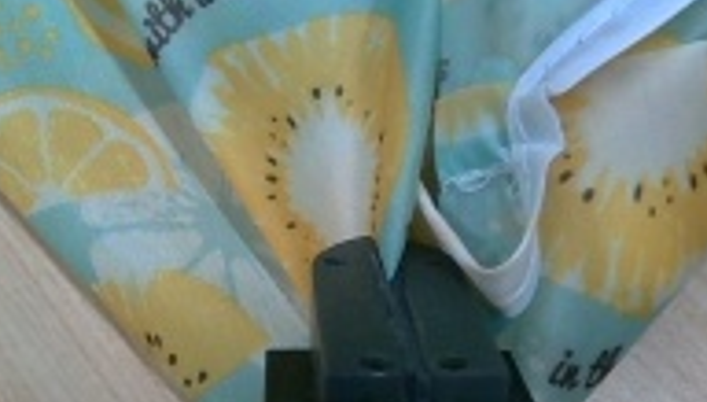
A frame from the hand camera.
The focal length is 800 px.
1. What's the z-distance of the cloth near (303, 49) from the camera? It may not be in the frame, in which case answer "N/A".
4.2 in
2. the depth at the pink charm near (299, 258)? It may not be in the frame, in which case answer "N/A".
N/A
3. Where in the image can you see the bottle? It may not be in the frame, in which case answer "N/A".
N/A
